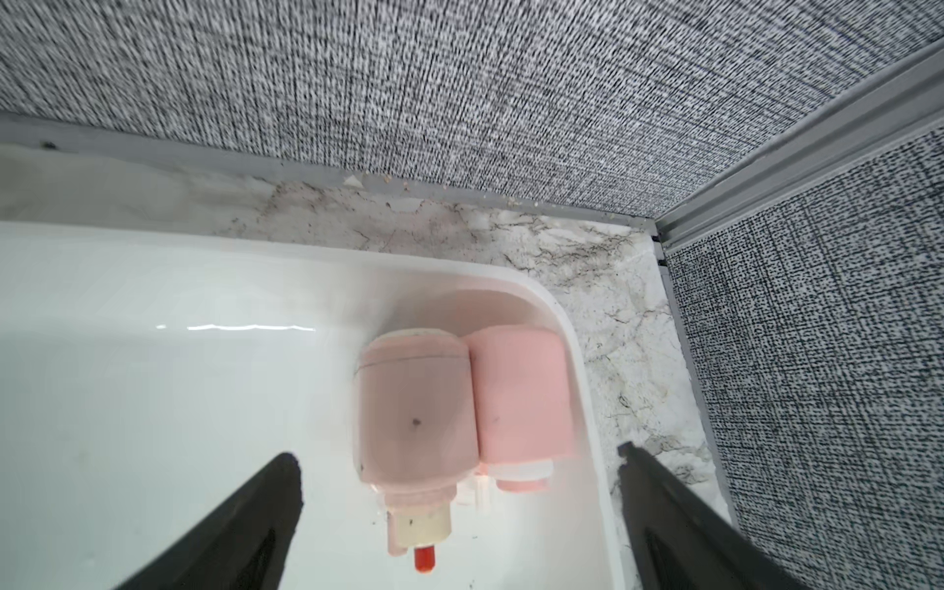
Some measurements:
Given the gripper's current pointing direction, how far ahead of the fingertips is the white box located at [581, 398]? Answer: 3.2 in
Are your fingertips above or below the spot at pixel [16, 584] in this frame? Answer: above
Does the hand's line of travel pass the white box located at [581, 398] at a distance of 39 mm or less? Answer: no
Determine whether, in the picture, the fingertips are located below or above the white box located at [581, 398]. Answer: below
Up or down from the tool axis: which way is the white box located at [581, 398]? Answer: down
